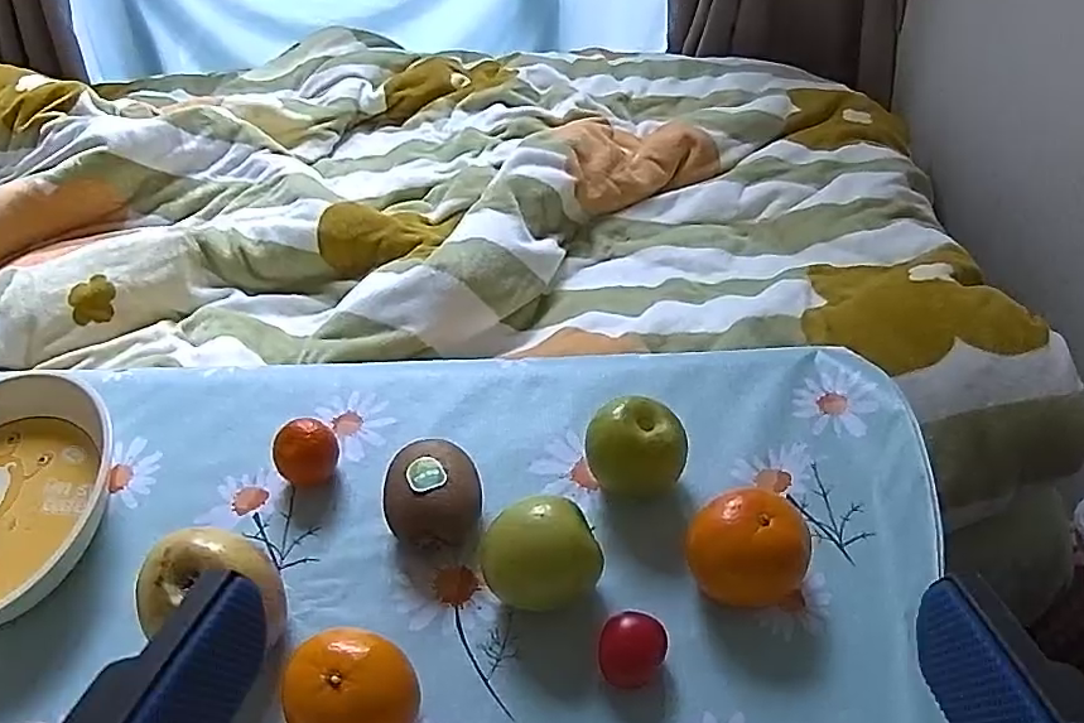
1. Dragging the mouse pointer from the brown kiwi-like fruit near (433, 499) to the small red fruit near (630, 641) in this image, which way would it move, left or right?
Right
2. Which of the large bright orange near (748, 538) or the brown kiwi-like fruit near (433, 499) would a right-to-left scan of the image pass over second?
The brown kiwi-like fruit
